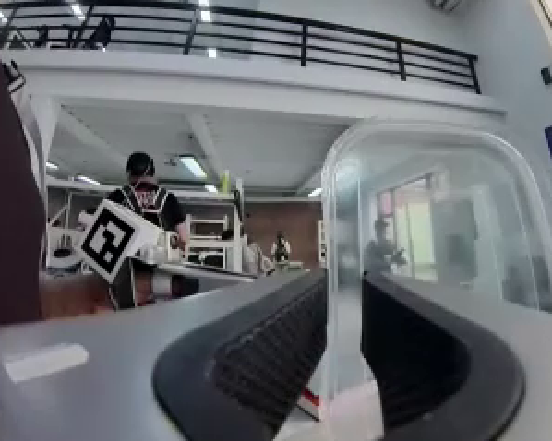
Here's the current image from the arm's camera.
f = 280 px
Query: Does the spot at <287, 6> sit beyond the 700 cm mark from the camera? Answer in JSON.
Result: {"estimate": false}
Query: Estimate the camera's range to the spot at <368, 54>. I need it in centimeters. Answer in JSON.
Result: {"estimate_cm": 280}
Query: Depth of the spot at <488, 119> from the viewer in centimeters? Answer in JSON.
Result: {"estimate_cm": 264}
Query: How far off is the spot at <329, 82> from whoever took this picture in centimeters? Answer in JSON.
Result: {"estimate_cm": 244}
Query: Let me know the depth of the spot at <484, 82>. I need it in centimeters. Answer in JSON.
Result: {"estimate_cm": 283}
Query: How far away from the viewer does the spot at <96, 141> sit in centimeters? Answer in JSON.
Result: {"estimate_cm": 420}
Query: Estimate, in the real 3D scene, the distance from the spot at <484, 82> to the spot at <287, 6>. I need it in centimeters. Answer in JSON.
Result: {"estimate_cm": 303}
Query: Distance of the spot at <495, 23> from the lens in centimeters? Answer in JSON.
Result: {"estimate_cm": 234}
